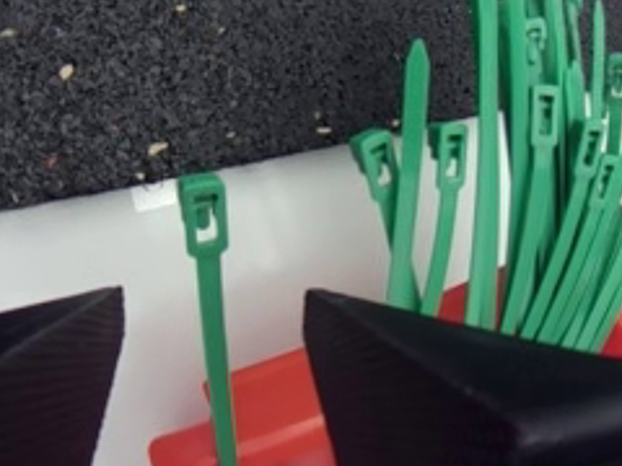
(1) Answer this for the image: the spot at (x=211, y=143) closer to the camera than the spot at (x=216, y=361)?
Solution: No.
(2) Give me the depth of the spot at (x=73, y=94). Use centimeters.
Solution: 16.9 cm.
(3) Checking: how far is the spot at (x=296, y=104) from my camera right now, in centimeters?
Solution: 19.6 cm.
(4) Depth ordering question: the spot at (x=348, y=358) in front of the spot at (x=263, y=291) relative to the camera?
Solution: Yes.
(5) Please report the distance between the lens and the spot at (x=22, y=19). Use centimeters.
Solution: 16.1 cm.
